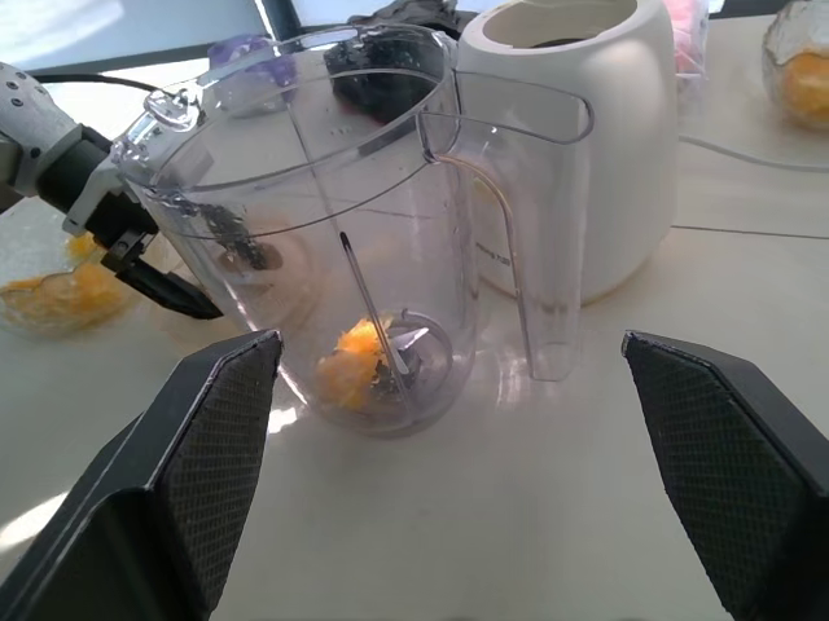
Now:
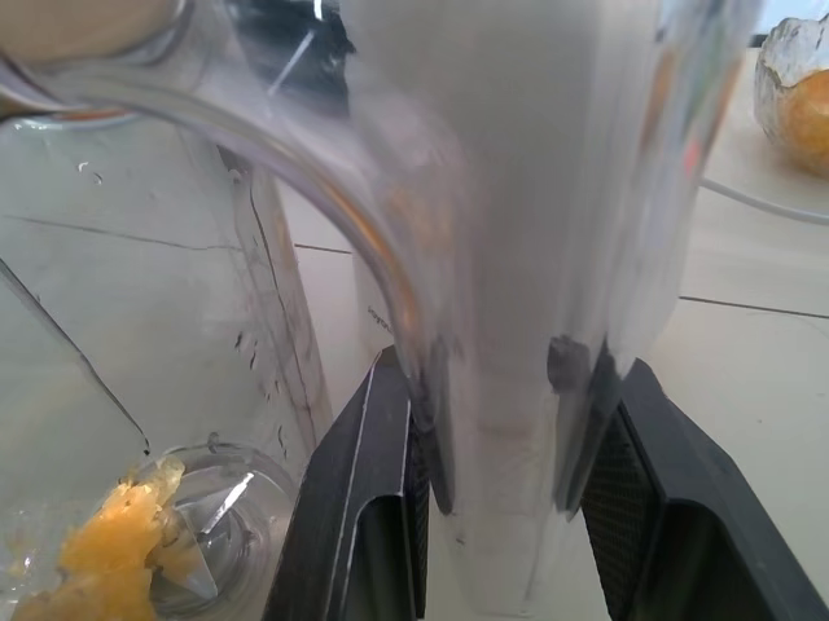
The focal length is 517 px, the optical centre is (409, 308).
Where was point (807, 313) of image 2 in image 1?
[770, 233]
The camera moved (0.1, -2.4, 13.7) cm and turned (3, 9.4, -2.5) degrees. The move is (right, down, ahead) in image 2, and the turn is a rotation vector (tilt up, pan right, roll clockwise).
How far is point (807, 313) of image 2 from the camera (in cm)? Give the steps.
Same point in image 1: (770, 233)
Lens distortion: small
Without the rotation = (770, 233) rotated by (-3, -9.4, 2.5) degrees = (656, 279)
Parallax in x = 656 - 807 = -151 px
Pixels from centre = 656 - 409 = 247 px
Depth = (focal length * move right - pixels from centre * move ahead) / parallax = (517 * 0.1 - 247 * 13.7) / (-151) = (51.7 - 3383.9) / (-151) = -3332.2 / (-151) = 22.1 cm
